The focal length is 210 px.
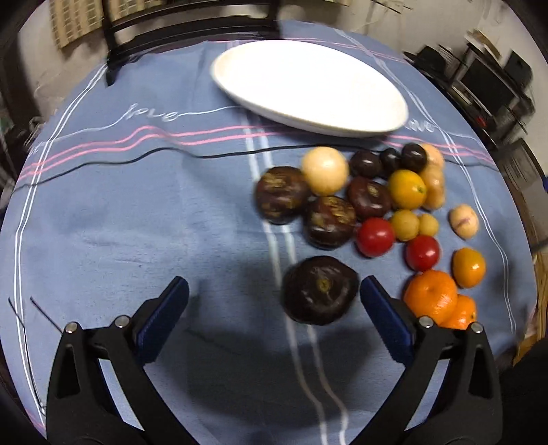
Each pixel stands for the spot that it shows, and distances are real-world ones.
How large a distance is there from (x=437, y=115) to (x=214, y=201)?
41.2 centimetres

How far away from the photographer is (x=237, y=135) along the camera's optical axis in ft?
0.624

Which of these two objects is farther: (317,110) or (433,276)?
(317,110)

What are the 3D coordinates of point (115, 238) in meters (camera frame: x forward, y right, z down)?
(0.130, -0.124, 0.017)

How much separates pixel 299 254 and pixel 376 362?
10.2 cm

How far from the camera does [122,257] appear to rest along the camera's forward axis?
125mm

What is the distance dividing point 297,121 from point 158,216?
138 mm

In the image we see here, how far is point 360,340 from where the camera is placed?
0.119 metres

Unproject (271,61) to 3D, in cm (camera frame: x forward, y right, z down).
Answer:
(26.0, -0.3, -24.1)

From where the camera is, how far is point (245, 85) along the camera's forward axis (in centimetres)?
22.3

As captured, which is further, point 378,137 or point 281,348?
point 378,137

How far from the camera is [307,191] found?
147 mm

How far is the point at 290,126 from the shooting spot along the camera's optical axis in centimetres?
20.2

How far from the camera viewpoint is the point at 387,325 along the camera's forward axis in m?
0.075

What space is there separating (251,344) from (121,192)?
15.8 cm

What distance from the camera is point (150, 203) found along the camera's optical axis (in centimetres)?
14.7

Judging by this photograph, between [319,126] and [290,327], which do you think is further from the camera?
[319,126]

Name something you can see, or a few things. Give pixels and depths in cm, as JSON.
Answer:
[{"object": "big dark purple fruit", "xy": [320, 289], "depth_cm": 11.1}, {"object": "blue tablecloth", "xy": [137, 212], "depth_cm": 14.2}]
